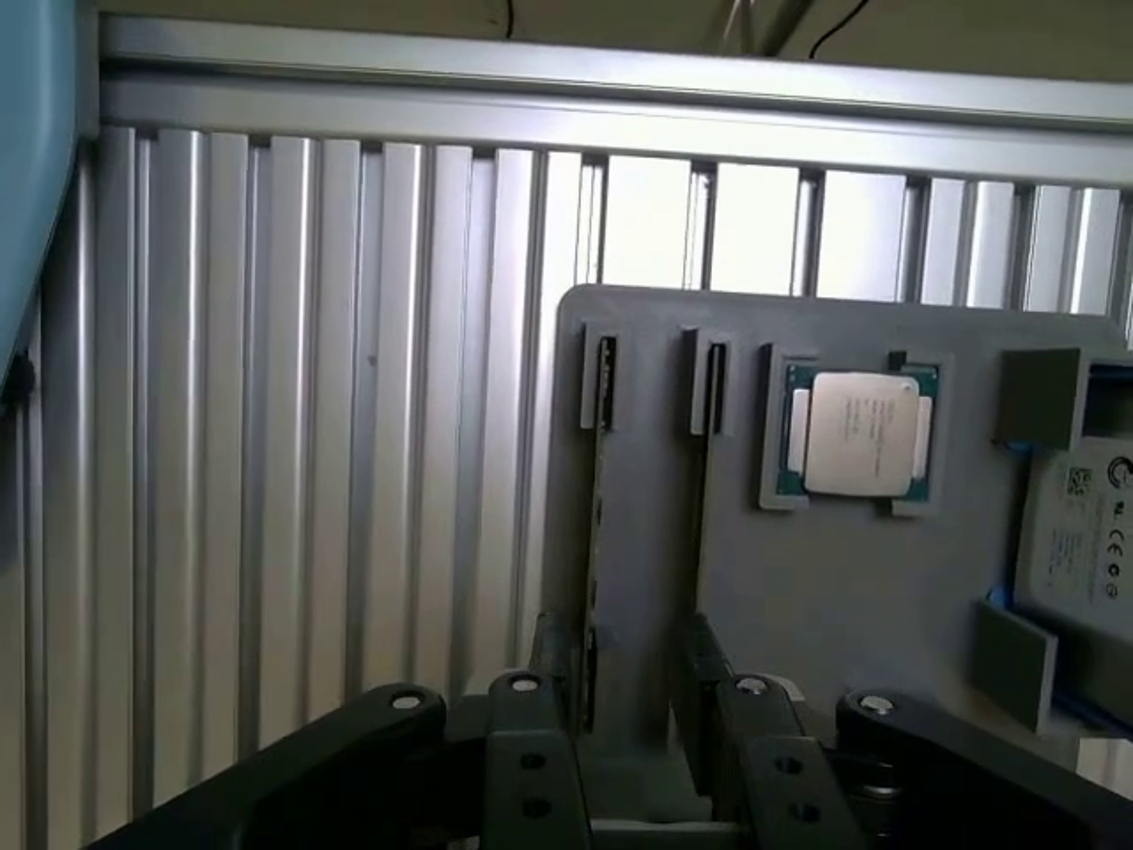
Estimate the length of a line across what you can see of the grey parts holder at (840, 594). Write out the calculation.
Physical span ≈ 17.3 cm
Edges: (547, 515), (1013, 540)
Span in the image = √((1013 - 547)² + (540 - 515)²) = 467 px
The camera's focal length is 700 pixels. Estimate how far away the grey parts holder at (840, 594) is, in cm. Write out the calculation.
Distance from the camera = focal length · physical span / span in the image = 700 · 17.3 / 467 = 25.9 cm
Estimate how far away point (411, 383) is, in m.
0.255
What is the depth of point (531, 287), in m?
0.254
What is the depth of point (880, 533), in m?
0.254
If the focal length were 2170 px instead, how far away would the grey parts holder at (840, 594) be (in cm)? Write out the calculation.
Distance from the camera = focal length · physical span / span in the image = 2170 · 17.3 / 467 = 80.4 cm
